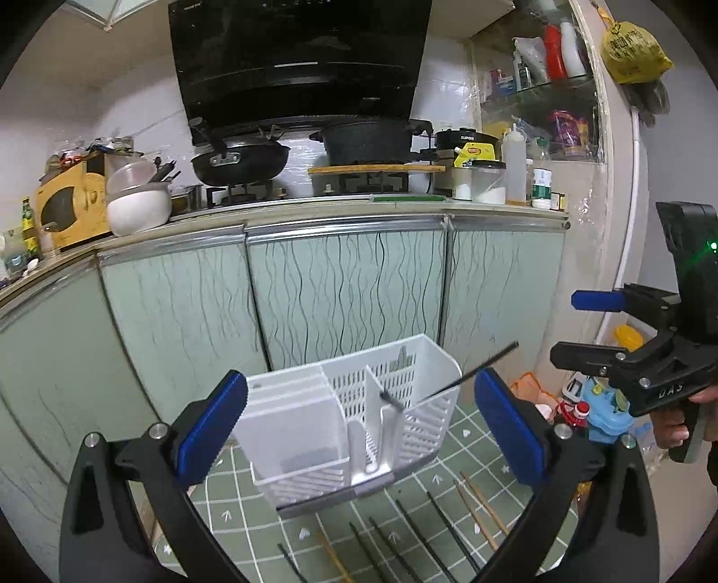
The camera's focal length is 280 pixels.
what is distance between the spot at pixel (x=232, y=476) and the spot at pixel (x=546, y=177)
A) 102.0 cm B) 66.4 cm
A
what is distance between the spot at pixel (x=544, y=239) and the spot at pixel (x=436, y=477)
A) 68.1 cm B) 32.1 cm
A
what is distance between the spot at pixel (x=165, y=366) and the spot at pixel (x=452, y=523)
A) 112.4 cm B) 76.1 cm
B
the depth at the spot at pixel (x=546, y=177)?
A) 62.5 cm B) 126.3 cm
A
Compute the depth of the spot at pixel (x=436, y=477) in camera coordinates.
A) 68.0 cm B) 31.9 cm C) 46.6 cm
B
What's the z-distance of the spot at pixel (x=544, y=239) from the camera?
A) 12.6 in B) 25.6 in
B
